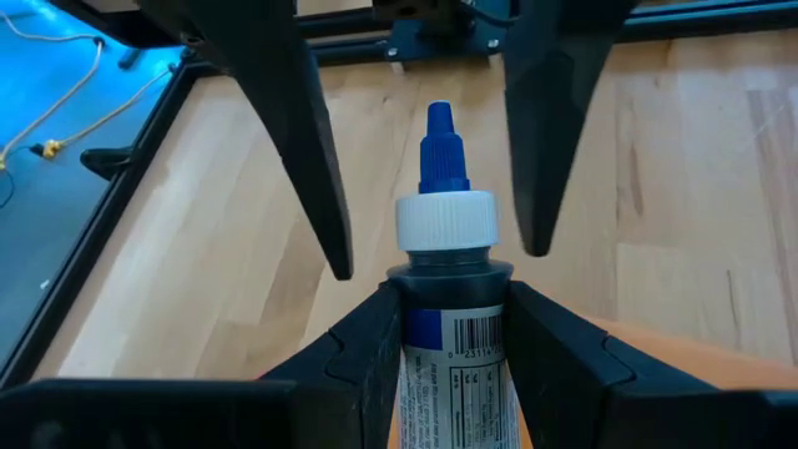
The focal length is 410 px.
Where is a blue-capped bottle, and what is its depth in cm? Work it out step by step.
Position in the image: (458, 403)
Endpoints: (391, 278), (510, 273)
Size in pixels = sqrt((510 - 391)^2 + (278 - 273)^2) = 119 px
Real size: about 3.0 cm
Depth = focal length * real size / size in pixels = 410 * 3.0 / 119 = 10.3 cm
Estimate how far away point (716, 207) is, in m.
0.292
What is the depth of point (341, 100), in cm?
45.9
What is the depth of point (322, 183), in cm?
10.5
